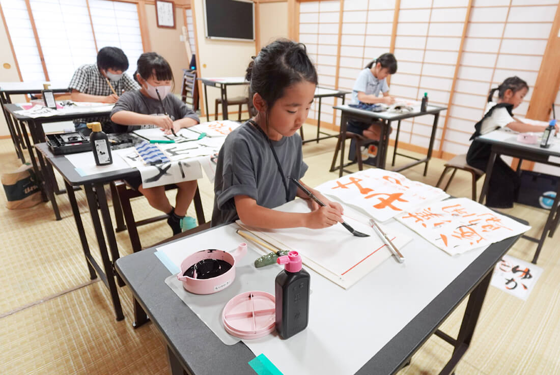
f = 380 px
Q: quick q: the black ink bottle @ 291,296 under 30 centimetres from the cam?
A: no
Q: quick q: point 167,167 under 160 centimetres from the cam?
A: yes
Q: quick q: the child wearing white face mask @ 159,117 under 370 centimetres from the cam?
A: yes
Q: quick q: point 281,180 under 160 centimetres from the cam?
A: yes
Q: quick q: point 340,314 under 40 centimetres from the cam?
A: no
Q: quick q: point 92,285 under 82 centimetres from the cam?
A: no
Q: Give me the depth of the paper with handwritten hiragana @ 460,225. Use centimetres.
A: 89.4 centimetres
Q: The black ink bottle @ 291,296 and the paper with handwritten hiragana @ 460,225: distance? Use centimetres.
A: 54.5 centimetres
